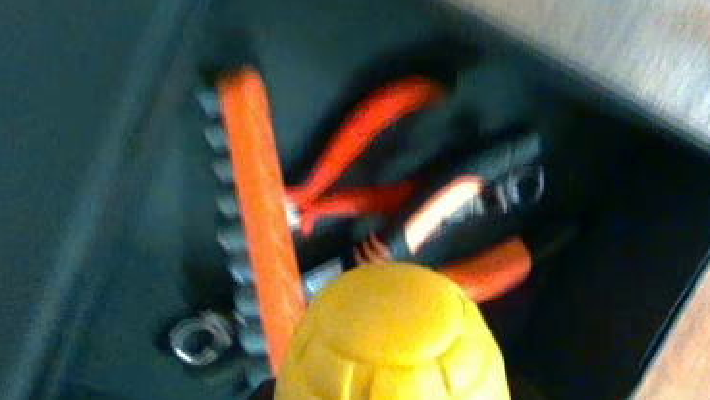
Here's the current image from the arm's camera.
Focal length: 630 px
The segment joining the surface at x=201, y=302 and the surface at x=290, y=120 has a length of 8.4 centimeters.
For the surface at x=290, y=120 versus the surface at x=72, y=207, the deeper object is the surface at x=290, y=120.
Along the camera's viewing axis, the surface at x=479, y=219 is 26.6 centimeters out.
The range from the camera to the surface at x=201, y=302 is 26.6 centimeters.
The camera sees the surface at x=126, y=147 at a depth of 16.5 centimeters.
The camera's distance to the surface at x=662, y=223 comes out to 22.5 centimeters.
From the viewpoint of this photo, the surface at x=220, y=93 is 22.8 centimeters away.
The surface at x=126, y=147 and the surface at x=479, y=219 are 15.3 centimeters apart.
